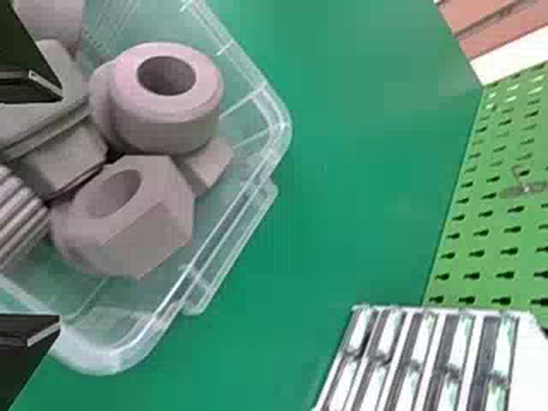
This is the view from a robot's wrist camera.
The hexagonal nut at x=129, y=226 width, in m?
approximately 0.100 m

